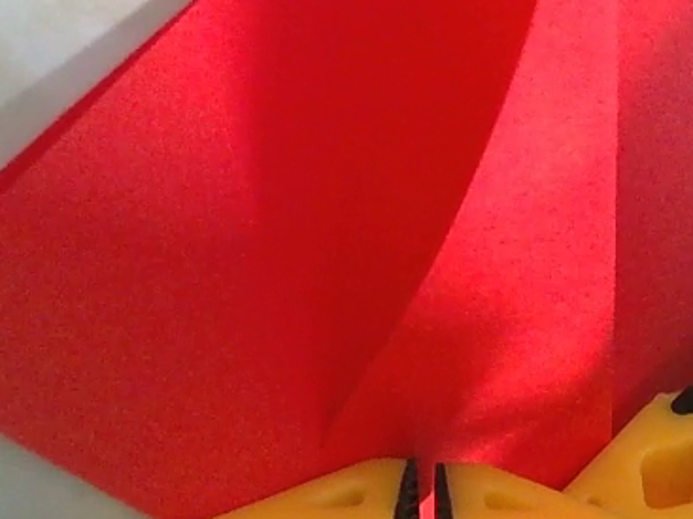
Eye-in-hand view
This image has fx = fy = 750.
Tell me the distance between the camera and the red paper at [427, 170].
8.0 centimetres
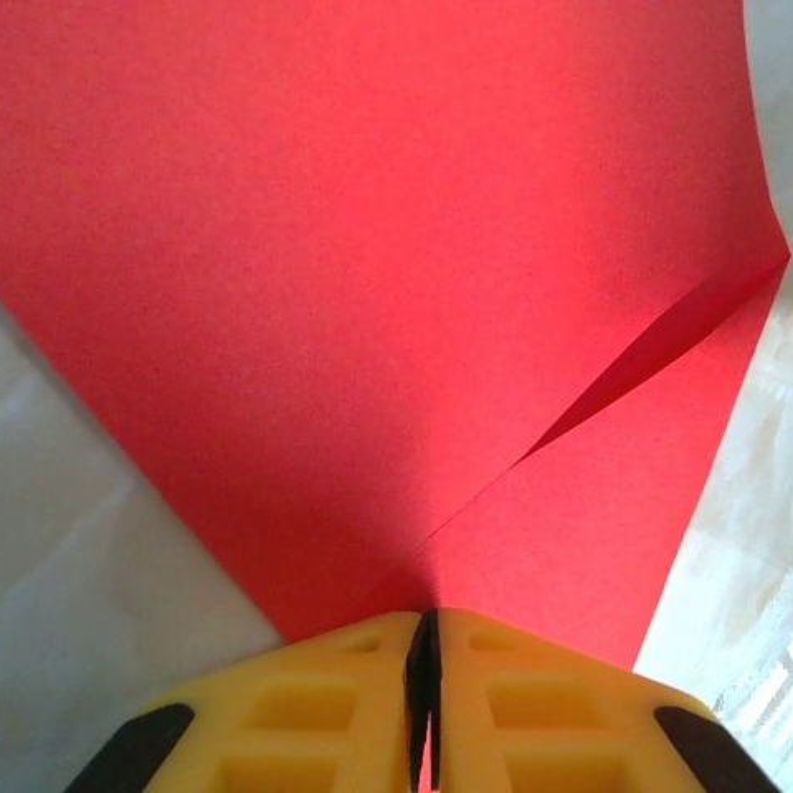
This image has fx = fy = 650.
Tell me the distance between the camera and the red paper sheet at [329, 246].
6.6 centimetres
